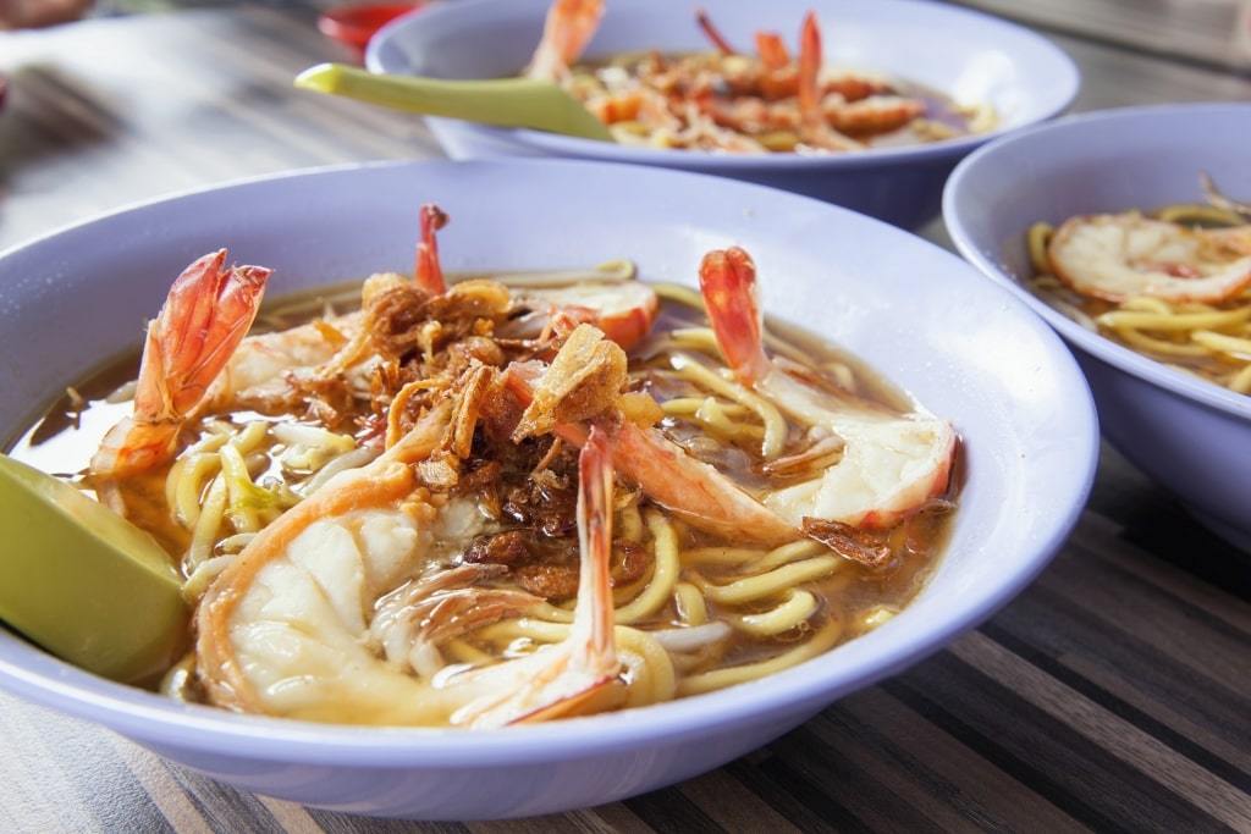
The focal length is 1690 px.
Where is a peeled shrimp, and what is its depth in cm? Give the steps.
Position in the image: (363, 636)
Edges: (198, 614), (611, 600)
Size in pixels = √((611 - 198)² + (614 - 600)²) = 413 px
True size ≈ 7.1 cm
Depth = focal length × true size / size in pixels = 1690 × 7.1 / 413 = 29.1 cm
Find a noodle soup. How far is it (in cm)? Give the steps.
Position in the image: (508, 506)
Edges: (12, 453), (951, 506)
Size in pixels = √((951 - 12)² + (506 - 453)²) = 940 px
True size ≈ 17.9 cm
Depth = focal length × true size / size in pixels = 1690 × 17.9 / 940 = 32.2 cm
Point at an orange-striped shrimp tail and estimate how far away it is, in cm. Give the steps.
Position in the image: (596, 543)
Edges: (594, 429), (596, 657)
Size in pixels = √((596 - 594)² + (657 - 429)²) = 228 px
True size ≈ 3.7 cm
Depth = focal length × true size / size in pixels = 1690 × 3.7 / 228 = 27.4 cm
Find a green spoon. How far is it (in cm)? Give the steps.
Position in the image: (463, 99)
Edges: (298, 76), (606, 126)
Size in pixels = √((606 - 298)² + (126 - 76)²) = 312 px
True size ≈ 8.2 cm
Depth = focal length × true size / size in pixels = 1690 × 8.2 / 312 = 44.4 cm
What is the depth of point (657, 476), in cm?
32.4
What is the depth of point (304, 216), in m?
0.408
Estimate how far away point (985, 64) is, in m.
0.601
